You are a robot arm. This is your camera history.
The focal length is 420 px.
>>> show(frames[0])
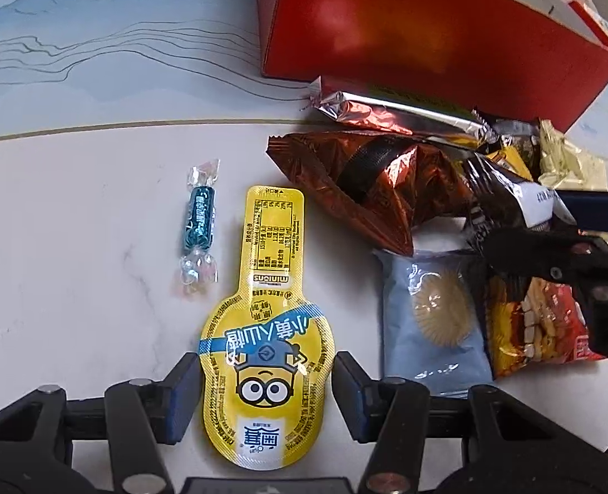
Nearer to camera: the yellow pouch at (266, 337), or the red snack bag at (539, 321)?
the yellow pouch
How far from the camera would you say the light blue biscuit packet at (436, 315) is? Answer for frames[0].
18.7 centimeters
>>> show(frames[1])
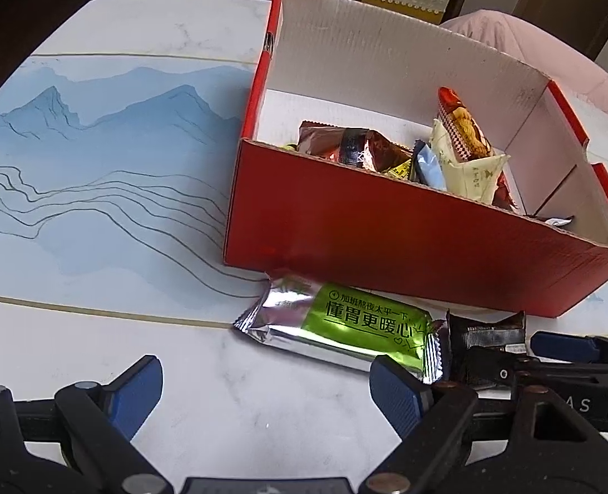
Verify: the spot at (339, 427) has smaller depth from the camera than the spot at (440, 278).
yes
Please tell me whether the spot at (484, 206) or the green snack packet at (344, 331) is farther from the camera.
the green snack packet at (344, 331)
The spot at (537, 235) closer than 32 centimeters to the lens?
yes
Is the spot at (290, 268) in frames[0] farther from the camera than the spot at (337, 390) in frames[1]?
no
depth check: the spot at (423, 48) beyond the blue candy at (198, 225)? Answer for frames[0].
yes
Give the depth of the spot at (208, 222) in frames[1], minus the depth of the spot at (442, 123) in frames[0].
4.6 centimeters
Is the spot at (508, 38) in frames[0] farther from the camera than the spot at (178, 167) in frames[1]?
no
